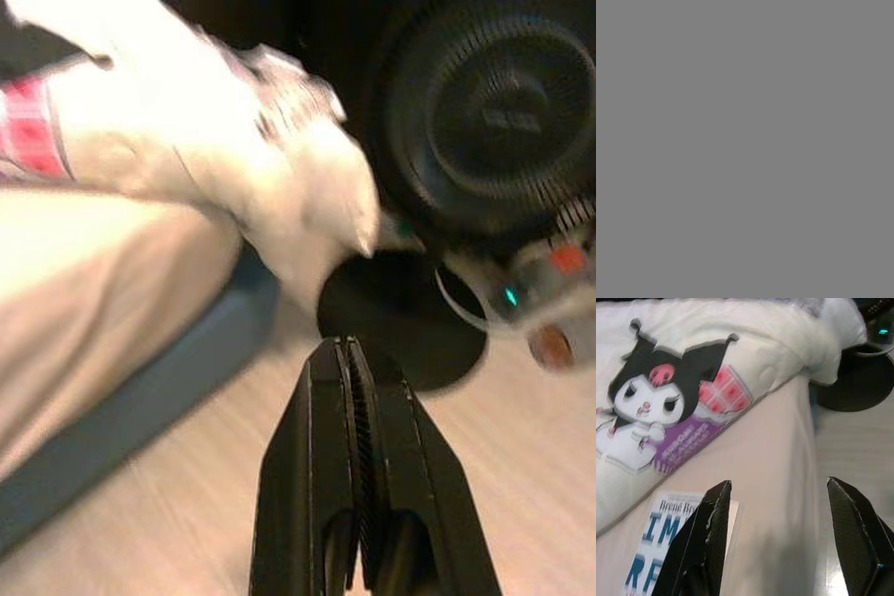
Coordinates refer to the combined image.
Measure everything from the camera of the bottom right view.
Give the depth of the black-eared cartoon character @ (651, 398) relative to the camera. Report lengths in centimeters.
Approximately 38.0 cm

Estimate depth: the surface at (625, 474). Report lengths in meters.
Approximately 0.384 m

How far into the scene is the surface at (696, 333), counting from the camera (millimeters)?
Approximately 404 mm

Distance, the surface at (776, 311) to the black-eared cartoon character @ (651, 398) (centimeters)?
Approximately 23.6 cm

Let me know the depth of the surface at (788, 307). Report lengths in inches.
Approximately 16.2 in

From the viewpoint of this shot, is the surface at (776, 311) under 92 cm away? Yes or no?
Yes

